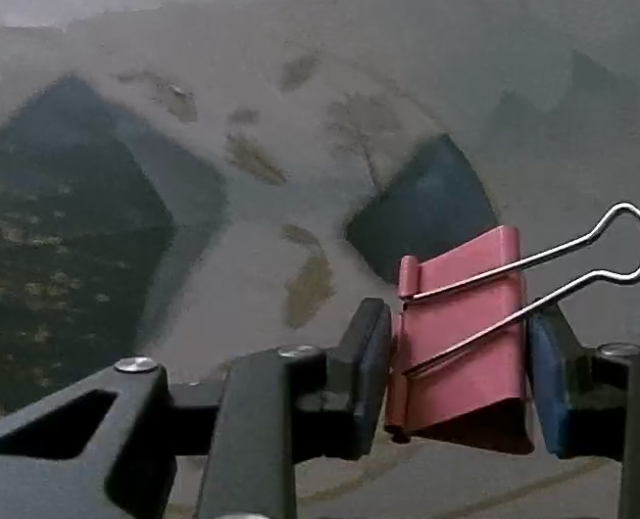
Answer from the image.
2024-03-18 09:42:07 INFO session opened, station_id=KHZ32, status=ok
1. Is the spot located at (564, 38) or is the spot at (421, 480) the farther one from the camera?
the spot located at (564, 38)
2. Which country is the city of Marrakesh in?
Morocco
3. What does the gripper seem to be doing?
Gripping or picking up a clip
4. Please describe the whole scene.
A dark gripper holds a pink binder clip with silver wire handles between its two jaws. Below is a grey surface with dark angular shapes, brownish marks and a faint tree-like design.
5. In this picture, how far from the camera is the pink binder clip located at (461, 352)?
approx. 146 millimetres
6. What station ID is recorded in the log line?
The station ID recorded is KHZ32.
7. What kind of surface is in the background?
A grey surface with a printed-looking pattern
